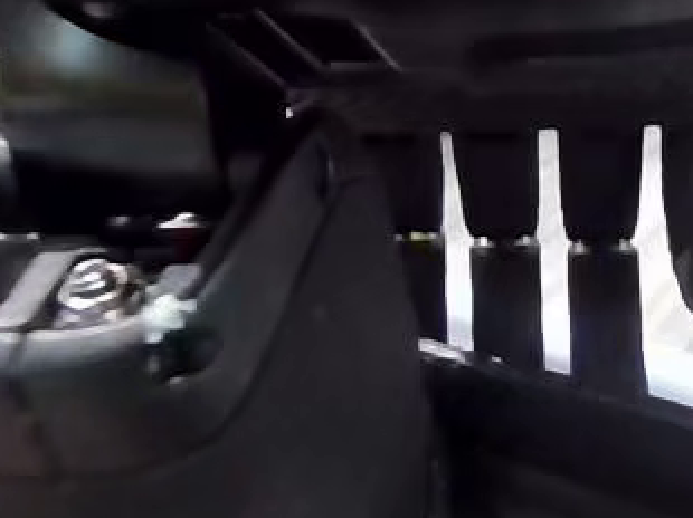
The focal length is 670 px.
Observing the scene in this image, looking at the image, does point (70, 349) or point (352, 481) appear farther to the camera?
point (352, 481)

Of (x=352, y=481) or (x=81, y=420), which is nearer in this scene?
(x=81, y=420)

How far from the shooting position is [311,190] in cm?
6.8

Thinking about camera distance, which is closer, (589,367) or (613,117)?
(613,117)

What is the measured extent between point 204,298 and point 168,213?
13 millimetres

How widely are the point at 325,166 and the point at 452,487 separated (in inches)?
3.73

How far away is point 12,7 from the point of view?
0.213 feet

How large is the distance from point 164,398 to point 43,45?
0.033m

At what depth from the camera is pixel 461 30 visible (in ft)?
0.187

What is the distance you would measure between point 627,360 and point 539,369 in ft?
0.057

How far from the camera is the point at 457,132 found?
114 millimetres

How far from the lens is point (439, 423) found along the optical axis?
0.464 ft

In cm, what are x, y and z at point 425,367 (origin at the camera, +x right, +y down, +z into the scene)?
(1.6, 2.2, 13.3)

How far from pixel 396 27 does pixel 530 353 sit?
3.47 inches

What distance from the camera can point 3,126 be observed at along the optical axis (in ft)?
0.223

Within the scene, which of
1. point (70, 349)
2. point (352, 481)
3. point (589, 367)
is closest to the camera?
point (70, 349)

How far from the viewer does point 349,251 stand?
0.239ft

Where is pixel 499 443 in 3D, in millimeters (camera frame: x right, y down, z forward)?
(31, 38, 136)

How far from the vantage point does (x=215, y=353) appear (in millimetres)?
56

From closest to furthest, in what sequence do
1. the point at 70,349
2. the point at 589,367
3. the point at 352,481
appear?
1. the point at 70,349
2. the point at 352,481
3. the point at 589,367

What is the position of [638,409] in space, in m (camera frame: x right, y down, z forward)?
(0.053, 0.028, 0.115)

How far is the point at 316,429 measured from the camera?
69mm

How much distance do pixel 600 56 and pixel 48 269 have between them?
5.1cm
